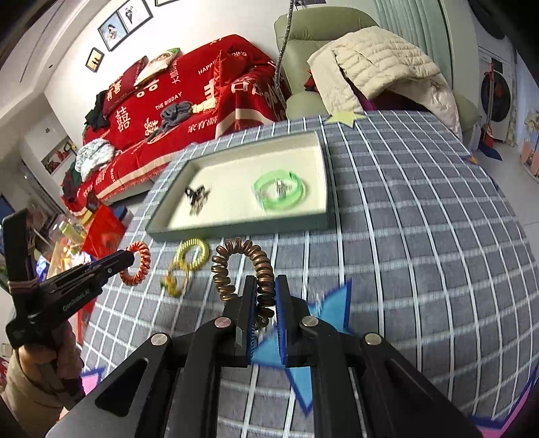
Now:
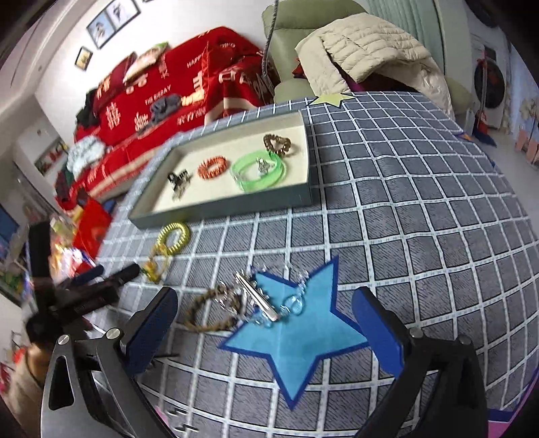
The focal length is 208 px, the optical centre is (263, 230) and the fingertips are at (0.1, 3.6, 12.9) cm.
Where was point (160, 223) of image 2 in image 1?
[179, 238]
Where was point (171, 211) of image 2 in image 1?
[191, 229]
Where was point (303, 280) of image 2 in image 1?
[319, 300]
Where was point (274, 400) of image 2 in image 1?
[290, 407]
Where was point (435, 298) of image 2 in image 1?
[435, 317]
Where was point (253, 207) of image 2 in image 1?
[272, 228]
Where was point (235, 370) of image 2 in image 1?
[255, 381]
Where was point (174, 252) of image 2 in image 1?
[194, 269]
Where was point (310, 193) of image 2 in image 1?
[326, 218]
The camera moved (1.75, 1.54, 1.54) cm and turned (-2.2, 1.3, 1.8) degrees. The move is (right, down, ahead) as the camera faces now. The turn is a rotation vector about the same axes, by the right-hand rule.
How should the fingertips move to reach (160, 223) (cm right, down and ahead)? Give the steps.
In image 1: (179, 238)
Lens distortion: too large to triangulate
Depth by eye ≈ 29.0 cm
Right of the camera ≈ -15.7 cm
Down from the camera ≈ -1.1 cm
Offset = (right, down, depth) - fingertips = (-15.7, -1.1, 29.0) - (0.1, 3.6, 12.9) = (-15.8, -4.7, 16.1) cm
Between the fingers? no
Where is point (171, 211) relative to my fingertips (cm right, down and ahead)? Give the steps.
In image 1: (191, 229)
Lens distortion: too large to triangulate
Depth by eye ≈ 26.2 cm
Right of the camera ≈ -12.5 cm
Down from the camera ≈ -2.5 cm
Offset = (right, down, depth) - fingertips = (-12.5, -2.5, 26.2) - (0.1, 3.6, 12.9) = (-12.6, -6.1, 13.3) cm
Between the fingers? no
